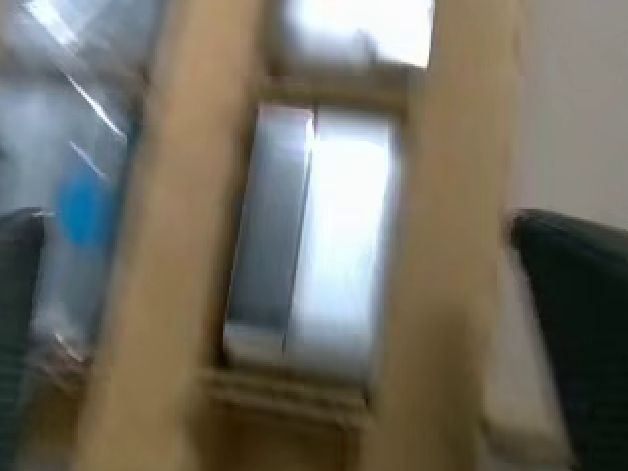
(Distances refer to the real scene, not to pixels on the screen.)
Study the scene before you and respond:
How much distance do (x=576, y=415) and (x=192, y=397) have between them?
50 mm

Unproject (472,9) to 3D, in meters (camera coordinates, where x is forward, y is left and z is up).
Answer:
(0.125, -0.024, 0.035)

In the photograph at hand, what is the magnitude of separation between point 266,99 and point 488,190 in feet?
0.12

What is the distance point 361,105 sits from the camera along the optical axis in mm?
122

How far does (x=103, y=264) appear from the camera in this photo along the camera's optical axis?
116mm

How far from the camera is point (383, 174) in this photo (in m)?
0.12

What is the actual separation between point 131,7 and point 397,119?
0.05m

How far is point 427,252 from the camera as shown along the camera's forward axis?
117mm

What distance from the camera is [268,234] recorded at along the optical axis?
11.7cm

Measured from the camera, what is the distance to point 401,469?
112 millimetres

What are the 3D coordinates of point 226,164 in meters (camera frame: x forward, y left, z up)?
(0.120, 0.013, 0.011)

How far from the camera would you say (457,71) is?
12.3 cm

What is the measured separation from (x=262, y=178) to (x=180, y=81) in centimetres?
2.0

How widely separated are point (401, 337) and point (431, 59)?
1.67 inches

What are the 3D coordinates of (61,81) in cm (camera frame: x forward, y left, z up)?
(12.1, 4.0, 2.4)

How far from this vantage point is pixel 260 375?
11.5cm

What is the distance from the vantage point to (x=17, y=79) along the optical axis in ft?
0.40

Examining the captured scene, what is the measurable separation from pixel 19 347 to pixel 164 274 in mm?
29
